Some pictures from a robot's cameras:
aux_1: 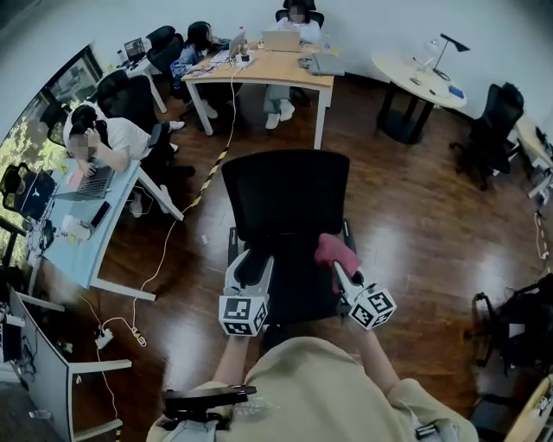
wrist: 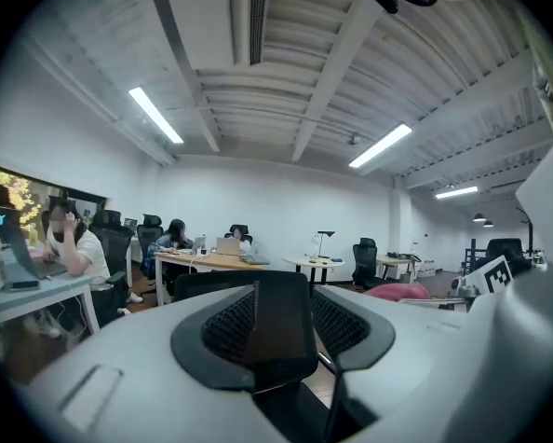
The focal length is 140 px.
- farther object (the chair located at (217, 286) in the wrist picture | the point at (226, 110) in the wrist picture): point at (226, 110) in the wrist picture
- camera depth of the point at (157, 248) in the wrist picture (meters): 1.30
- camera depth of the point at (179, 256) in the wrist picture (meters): 1.32
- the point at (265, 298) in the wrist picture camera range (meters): 0.47
